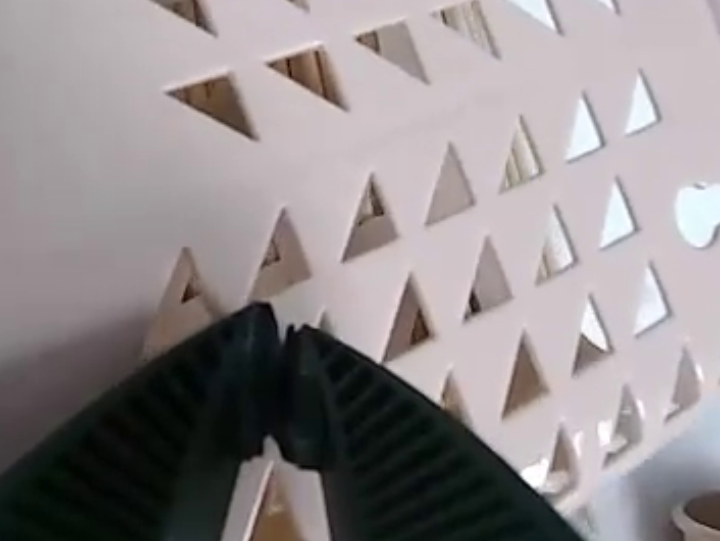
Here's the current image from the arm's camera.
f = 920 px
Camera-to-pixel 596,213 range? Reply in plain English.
Looks like 200 mm.
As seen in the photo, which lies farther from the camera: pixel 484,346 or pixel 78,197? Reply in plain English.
Looks like pixel 484,346.
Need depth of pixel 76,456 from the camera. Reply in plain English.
It's roughly 102 mm from the lens.
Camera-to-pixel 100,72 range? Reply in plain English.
About 143 mm from the camera.
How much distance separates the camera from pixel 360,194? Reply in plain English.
Estimated at 163 mm.
